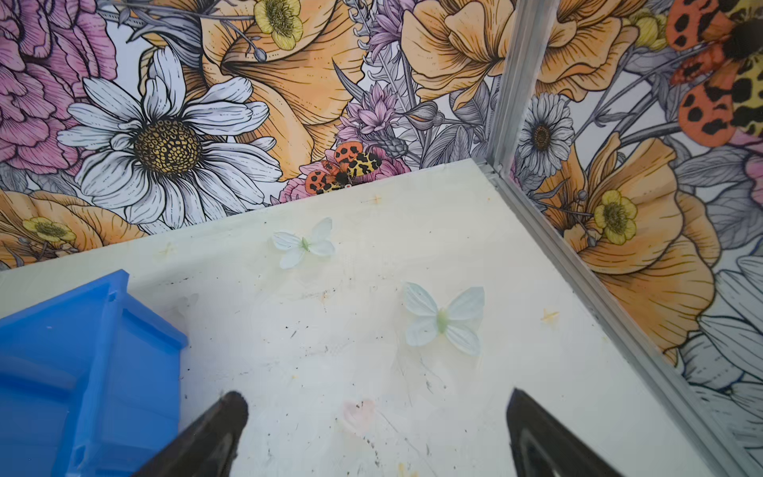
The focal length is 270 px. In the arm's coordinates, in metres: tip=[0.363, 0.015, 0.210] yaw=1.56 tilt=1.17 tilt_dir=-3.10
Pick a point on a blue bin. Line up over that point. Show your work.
Blue bin: pixel (112, 365)
Spot straight below the gripper: (400, 454)
Gap right in the picture: about -0.230 m
Gap up in the picture: about 0.052 m
Picture right, in the arm's axes = (cos(yaw), sin(yaw)) = (cos(1.56), sin(1.56)) = (0.011, 1.000)
Picture up, in the arm's axes = (-sin(yaw), cos(yaw)) = (-1.000, 0.011)
Move = gap right * picture right + gap up * picture up = -0.230 * (0.011, 1.000) + 0.052 * (-1.000, 0.011) = (-0.055, -0.229) m
New position = tip + move = (0.363, 0.015) + (-0.055, -0.229) = (0.308, -0.214) m
Length of the move = sqrt((-0.055)^2 + (-0.229)^2) = 0.236 m
Already lined up (within 0.02 m)? 0.236 >= 0.02, so no
